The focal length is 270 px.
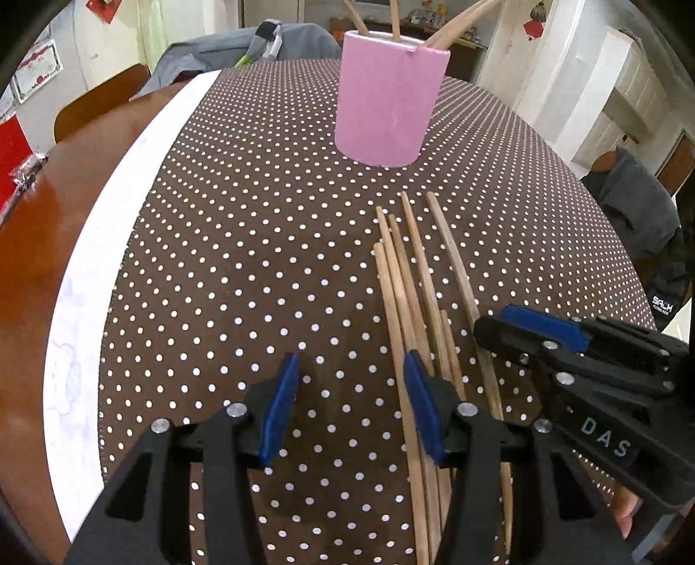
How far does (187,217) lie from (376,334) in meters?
0.149

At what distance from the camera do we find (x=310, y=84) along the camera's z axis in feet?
0.967

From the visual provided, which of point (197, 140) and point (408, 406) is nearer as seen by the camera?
point (408, 406)

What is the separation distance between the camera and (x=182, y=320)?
0.126 metres

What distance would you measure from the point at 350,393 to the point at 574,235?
275 millimetres

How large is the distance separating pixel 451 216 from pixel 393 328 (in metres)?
0.103

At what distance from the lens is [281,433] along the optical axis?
0.260 ft

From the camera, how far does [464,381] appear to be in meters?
0.128

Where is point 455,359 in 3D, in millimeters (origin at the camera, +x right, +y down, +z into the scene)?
(56, 36, 129)

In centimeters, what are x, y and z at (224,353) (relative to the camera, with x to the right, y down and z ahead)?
(-6.2, 3.2, 12.1)

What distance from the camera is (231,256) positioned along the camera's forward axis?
147 millimetres

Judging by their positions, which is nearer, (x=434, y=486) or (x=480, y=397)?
(x=434, y=486)

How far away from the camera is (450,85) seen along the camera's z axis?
1.245 ft

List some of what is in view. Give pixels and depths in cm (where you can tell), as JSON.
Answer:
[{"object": "tablecloth", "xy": [243, 244], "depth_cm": 15.3}, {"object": "chair", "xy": [100, 109]}, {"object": "pink holder", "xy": [389, 98], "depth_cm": 14.6}]

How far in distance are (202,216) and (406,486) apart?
0.660 ft

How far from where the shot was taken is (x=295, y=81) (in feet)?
0.983

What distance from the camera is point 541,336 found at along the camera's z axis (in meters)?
0.098

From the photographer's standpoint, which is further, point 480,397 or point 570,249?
point 570,249
